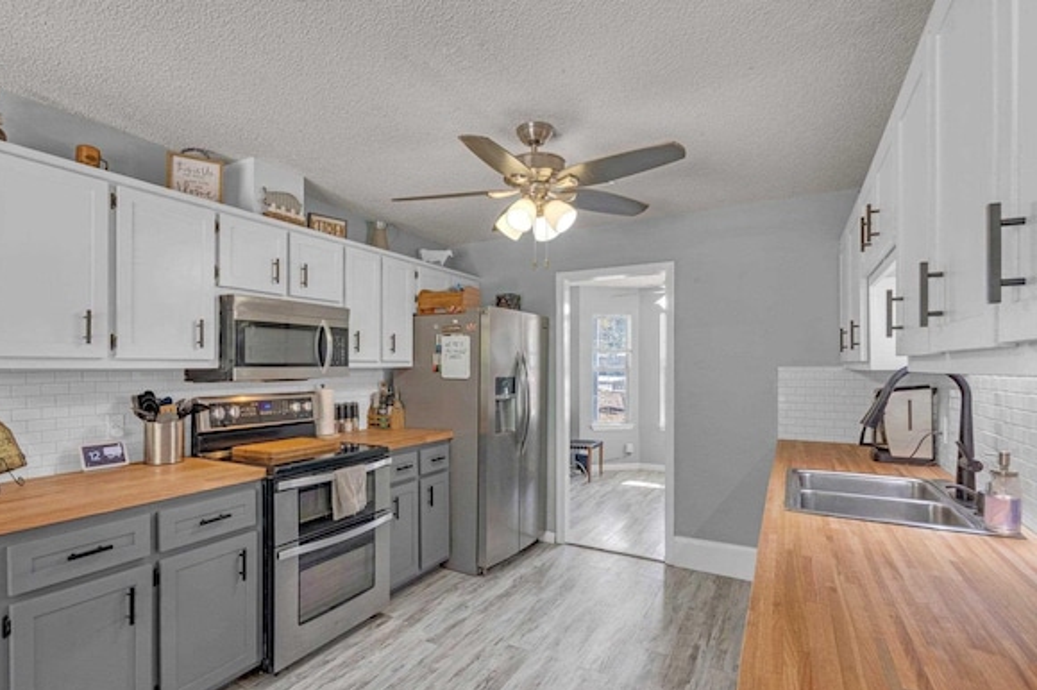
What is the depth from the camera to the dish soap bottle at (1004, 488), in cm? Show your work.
Opposite edges: (1002, 451), (1002, 535)
Physical size across the line of sight ≈ 24.1 cm
Size in the image = 535 - 451 = 84 px
Focal length ≈ 550 px
Distance from the camera = focal length × physical size / size in the image = 550 × 24.1 / 84 = 157.8 cm
